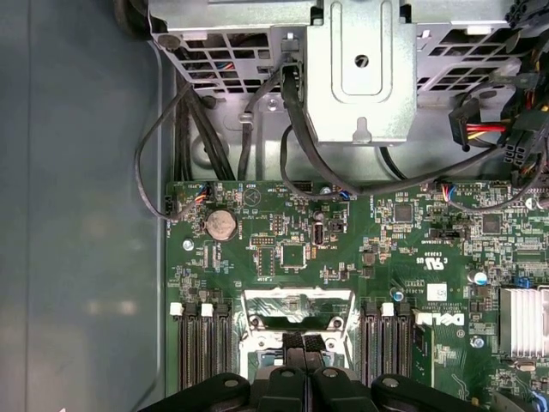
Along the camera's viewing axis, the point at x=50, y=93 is 12.8 centimeters out.
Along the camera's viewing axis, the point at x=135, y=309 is 19.7 centimeters out.
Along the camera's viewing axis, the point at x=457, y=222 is 22.5 centimeters out.
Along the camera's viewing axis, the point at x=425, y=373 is 20.0 centimeters out.
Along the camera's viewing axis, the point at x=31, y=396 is 11.7 centimeters out.
